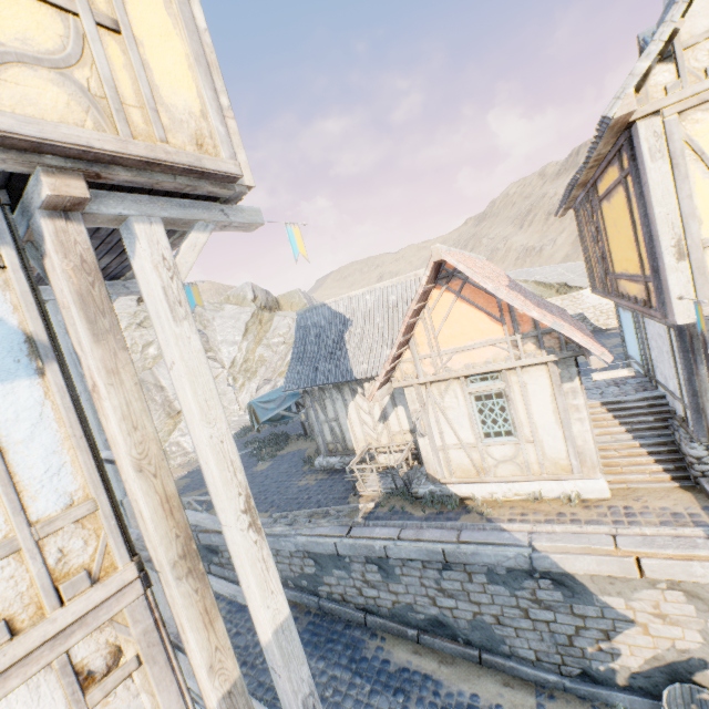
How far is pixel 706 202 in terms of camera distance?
4.98 m

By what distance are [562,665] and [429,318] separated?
784 cm

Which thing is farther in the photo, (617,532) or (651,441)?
(651,441)

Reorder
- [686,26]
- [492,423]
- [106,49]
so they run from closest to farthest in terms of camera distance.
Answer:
[106,49] < [686,26] < [492,423]

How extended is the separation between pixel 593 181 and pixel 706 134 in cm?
348

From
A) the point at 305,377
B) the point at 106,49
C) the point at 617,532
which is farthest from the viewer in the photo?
the point at 305,377

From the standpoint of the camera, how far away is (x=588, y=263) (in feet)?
37.4

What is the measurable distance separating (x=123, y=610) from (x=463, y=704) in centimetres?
819

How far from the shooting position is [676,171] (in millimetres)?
5008

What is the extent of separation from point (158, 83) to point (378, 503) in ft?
33.8

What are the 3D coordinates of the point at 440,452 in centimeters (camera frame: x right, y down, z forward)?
(233, 266, 962)

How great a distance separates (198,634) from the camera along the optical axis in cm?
281

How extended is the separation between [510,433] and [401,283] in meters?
6.96

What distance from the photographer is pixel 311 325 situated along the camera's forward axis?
49.2 ft

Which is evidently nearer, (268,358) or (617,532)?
(617,532)

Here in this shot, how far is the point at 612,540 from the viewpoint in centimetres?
659

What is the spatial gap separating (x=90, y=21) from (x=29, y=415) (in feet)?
9.17

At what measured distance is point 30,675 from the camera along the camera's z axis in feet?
7.13

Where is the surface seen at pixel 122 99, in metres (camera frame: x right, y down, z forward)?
(-1.73, -1.90, 2.64)

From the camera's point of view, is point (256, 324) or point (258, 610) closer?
point (258, 610)

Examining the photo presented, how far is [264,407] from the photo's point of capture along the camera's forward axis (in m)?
15.8

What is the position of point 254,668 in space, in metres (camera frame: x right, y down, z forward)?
(-2.43, 7.61, 8.59)

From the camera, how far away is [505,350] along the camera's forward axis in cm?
815
